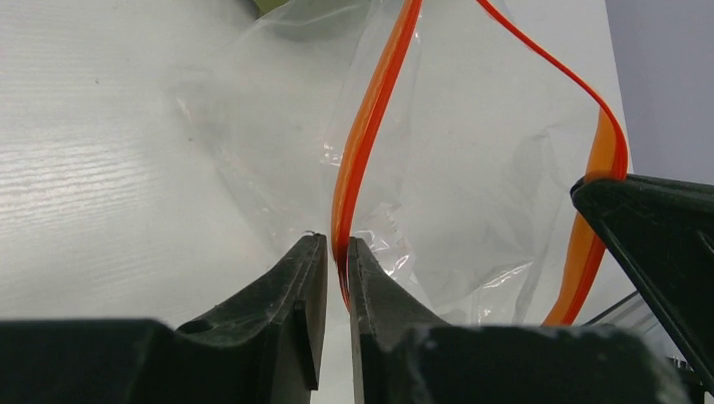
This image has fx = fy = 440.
Q: Compare the spot at <158, 262> with the spot at <293, 303>: which one is closer to the camera?
A: spot at <293, 303>
Q: Estimate the distance that separates the spot at <385, 308> and the spot at <129, 255>. [mm] Just the number.
A: 256
Q: Tell me the distance from the viewpoint to the spot at <336, 337>. [mm] Just the number.
A: 373
Q: Distance from camera to the spot at <129, 255>: does it exceed 200mm?
A: yes
